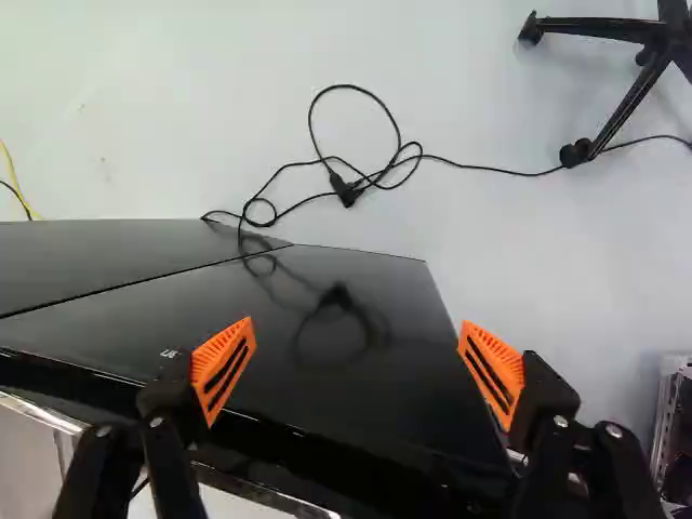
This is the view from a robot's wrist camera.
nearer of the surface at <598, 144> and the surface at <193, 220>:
surface at <598, 144>
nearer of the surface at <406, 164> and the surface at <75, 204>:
surface at <406, 164>
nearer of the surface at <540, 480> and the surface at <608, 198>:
surface at <540, 480>
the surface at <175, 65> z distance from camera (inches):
37
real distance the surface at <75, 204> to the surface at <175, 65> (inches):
31
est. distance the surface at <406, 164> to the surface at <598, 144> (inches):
20
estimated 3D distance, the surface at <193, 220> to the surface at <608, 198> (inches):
55
